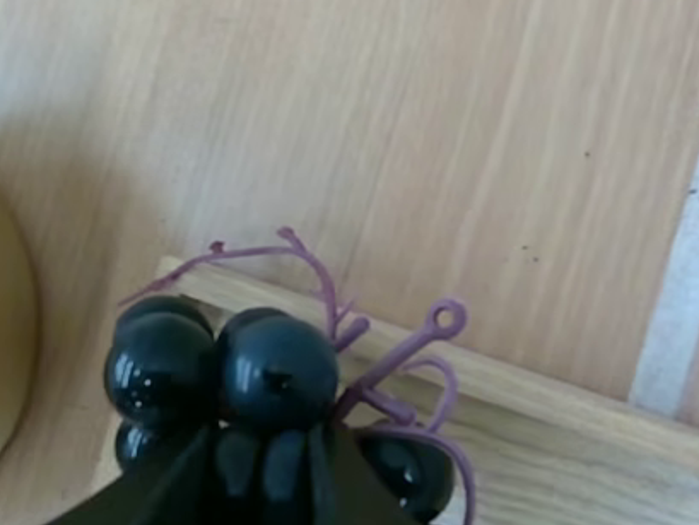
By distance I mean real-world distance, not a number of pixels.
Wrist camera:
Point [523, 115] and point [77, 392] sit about 0.156 metres from each other.
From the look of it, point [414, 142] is 0.187 metres from the camera.
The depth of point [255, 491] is 0.104 metres.
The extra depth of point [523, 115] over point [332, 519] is 0.103 metres.
